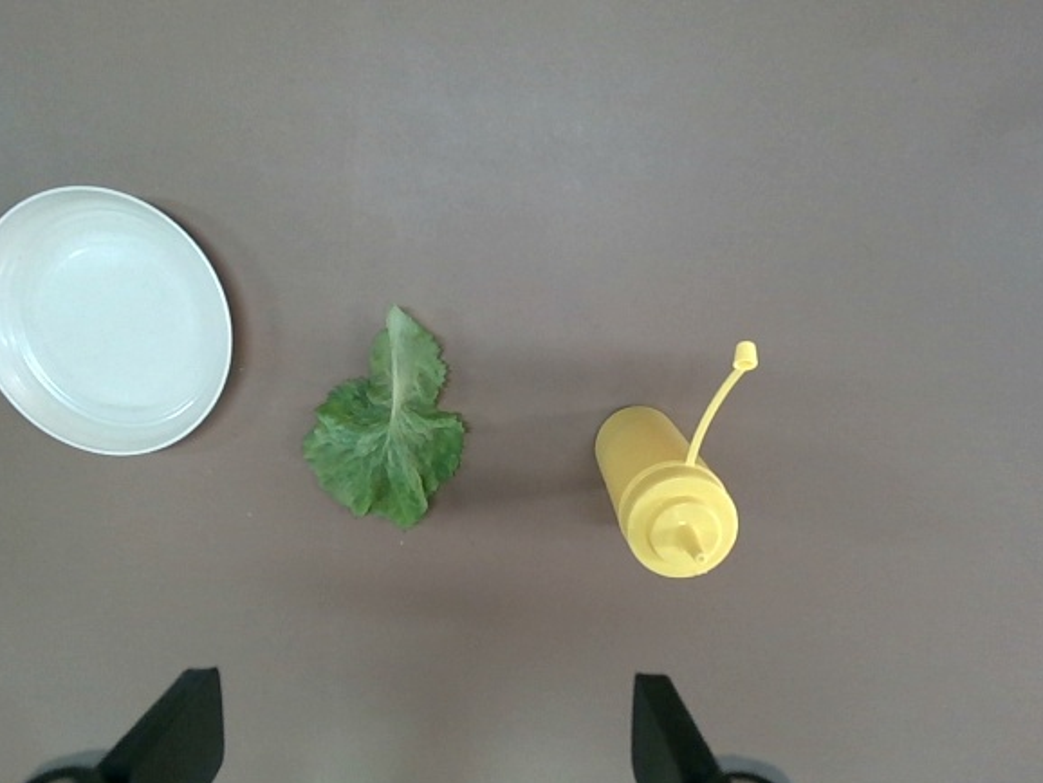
How wide is the lettuce, so I know how far to open the claw? (Unit: millimetres)
Answer:
109 millimetres
